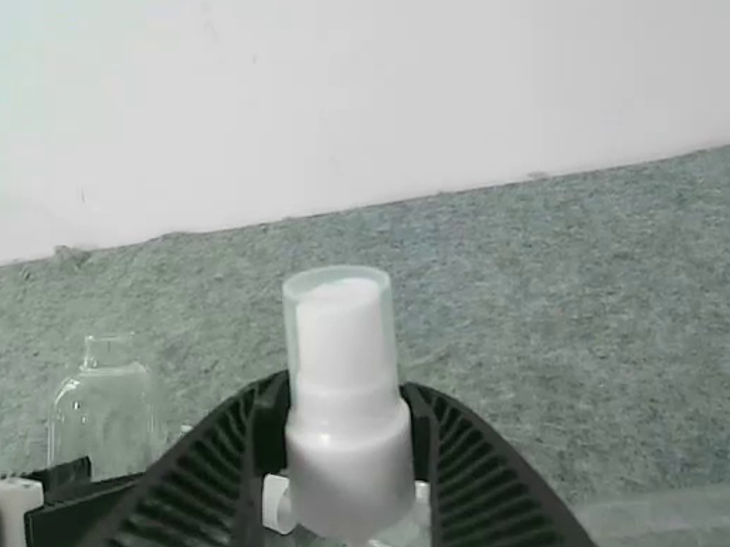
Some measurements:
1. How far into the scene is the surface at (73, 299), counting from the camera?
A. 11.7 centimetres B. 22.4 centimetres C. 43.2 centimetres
C. 43.2 centimetres
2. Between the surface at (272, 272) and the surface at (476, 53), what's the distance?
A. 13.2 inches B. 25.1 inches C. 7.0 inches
C. 7.0 inches
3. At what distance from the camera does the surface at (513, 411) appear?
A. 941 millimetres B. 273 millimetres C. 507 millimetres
B. 273 millimetres
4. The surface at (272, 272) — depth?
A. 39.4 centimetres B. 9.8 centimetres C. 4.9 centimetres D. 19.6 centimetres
A. 39.4 centimetres
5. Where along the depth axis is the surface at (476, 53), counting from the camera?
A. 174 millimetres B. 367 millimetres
B. 367 millimetres
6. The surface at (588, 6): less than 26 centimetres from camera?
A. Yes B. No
B. No
